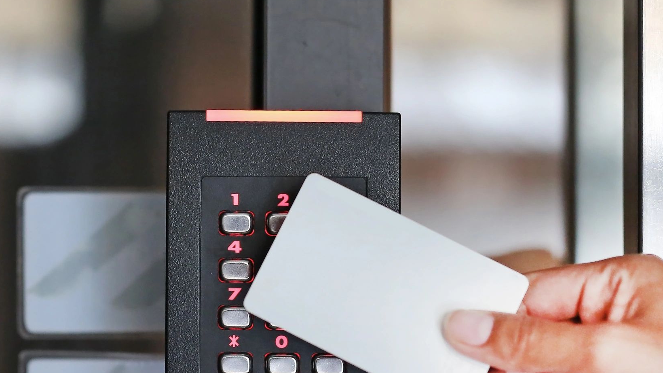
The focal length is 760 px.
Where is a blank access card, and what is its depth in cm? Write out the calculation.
Pixel: (379, 292)
Opposite edges: (275, 238), (486, 366)
Span in pixels = √((486 - 275)² + (366 - 238)²) = 247 px
Physical span ≈ 8.4 cm
Depth = focal length × physical span / span in pixels = 760 × 8.4 / 247 = 25.8 cm
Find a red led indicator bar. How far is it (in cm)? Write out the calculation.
Pixel: (283, 115)
Opposite edges: (207, 115), (360, 115)
Span in pixels = 360 - 207 = 153 px
Physical span ≈ 5.5 cm
Depth = focal length × physical span / span in pixels = 760 × 5.5 / 153 = 27.3 cm
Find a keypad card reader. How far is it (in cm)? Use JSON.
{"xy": [227, 259], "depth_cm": 27.2}
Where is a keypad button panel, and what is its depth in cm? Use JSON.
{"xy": [231, 278], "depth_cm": 27.1}
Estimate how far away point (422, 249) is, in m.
0.260
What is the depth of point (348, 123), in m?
0.273
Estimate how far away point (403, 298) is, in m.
0.258
